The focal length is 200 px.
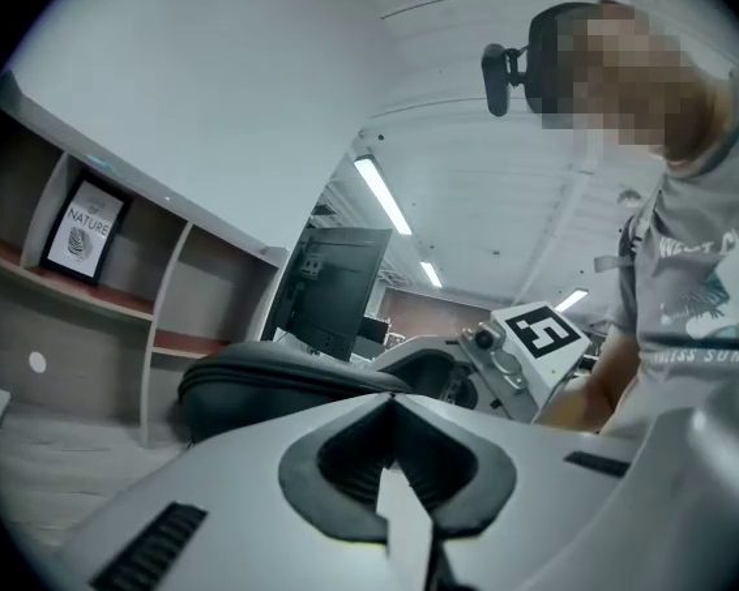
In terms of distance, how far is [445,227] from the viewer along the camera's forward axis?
2736 millimetres

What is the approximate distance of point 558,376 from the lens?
99 mm

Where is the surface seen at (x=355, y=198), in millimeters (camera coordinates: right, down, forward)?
(-214, -1406, 2724)

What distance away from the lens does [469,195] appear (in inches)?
76.61

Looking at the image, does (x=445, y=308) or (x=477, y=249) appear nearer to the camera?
(x=477, y=249)

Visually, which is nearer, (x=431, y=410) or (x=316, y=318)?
(x=431, y=410)

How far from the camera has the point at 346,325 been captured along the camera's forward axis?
3.082 feet

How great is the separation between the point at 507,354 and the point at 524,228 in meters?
2.772

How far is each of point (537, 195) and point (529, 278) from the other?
70.05 inches

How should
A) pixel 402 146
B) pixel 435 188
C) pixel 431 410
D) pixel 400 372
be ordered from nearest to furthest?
1. pixel 431 410
2. pixel 400 372
3. pixel 402 146
4. pixel 435 188

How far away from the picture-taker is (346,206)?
9.470 feet

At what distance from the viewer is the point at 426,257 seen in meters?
3.800

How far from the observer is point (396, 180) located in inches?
86.08

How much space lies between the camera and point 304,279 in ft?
3.818

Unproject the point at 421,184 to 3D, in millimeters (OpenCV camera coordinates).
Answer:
(584, -1314, 2101)

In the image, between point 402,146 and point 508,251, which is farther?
point 508,251

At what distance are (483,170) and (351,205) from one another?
1903 millimetres

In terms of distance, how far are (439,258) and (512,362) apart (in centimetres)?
394.2

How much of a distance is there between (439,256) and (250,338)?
3.707 m

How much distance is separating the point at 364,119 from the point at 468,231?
2.319m

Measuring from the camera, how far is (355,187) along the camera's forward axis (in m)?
2.458

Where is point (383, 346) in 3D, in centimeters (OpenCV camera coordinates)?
(17.1, 65.5, 247.5)

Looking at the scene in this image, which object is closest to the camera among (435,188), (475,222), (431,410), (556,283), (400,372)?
(431,410)
